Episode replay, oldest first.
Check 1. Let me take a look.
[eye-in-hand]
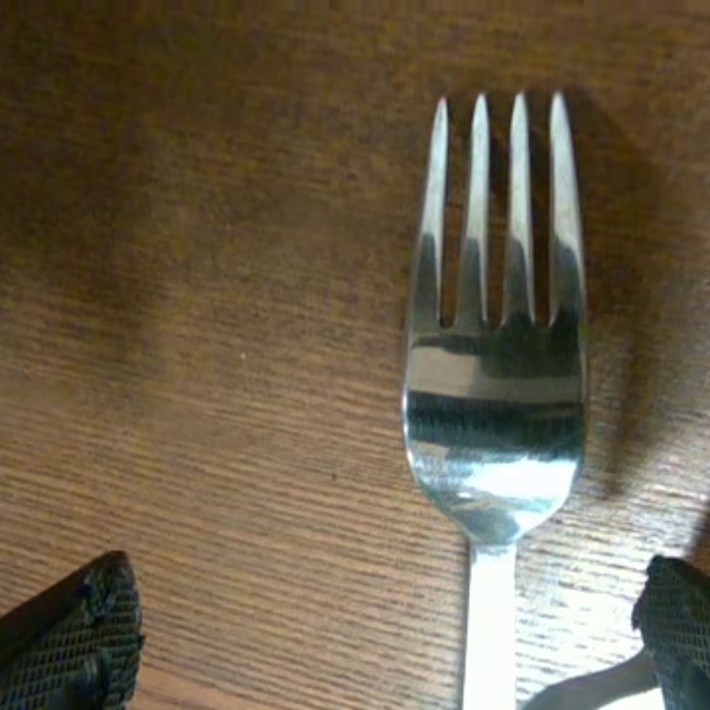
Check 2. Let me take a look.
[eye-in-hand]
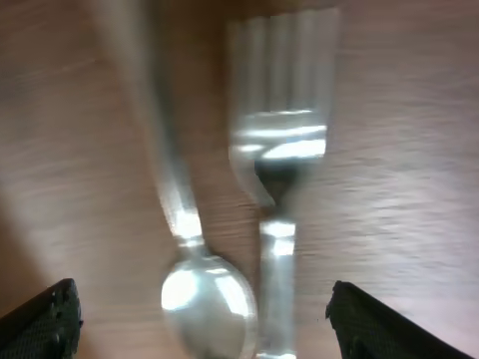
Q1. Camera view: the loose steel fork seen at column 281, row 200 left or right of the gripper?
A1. right

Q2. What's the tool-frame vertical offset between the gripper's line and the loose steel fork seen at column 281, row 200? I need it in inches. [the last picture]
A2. up 0.3

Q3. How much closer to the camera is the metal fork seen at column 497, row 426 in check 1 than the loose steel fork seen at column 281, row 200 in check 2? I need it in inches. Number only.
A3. 1.5

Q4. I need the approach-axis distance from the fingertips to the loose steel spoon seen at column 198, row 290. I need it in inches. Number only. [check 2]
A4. 2.1

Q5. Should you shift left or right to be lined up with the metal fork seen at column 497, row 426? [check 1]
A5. right

